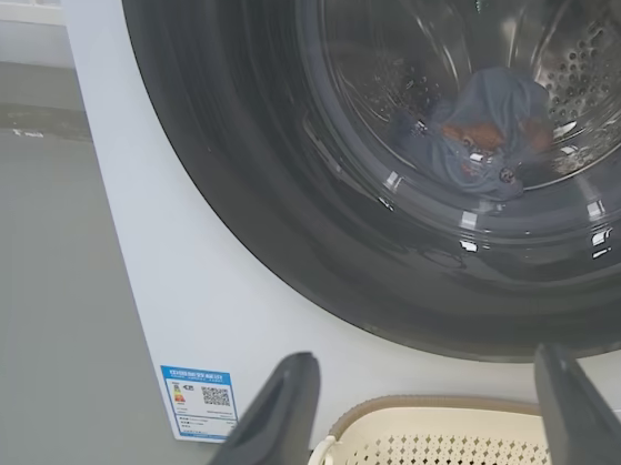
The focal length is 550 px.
How far are the surface at (x=101, y=34) and the surface at (x=93, y=289) from each other in centimetres? Just the number.
Answer:
52.1
Quick one: depth of the surface at (x=93, y=289) in centimetres? Just the number.
Answer:
85.0
Given 20 cm, is the surface at (x=609, y=316) nearer the camera than that? Yes or no?
Answer:
no
If you stretched a string from the surface at (x=609, y=316) straight to the surface at (x=76, y=282), how long would it be in centimetres? Just the number.
Answer:
73.6
Out of the surface at (x=167, y=61) and the surface at (x=76, y=282), which one is the farther away?
Answer:
surface at (x=76, y=282)
Is the surface at (x=454, y=311) less than 30 cm from the camera? Yes or no?
Answer:
no
How far are the surface at (x=454, y=311) and the surface at (x=167, y=61) from each other in centimetres? Just the number.
Answer:
24.9
Looking at this photo, what's the depth of the surface at (x=101, y=34) in centimetres? Just the number.
Answer:
40.4
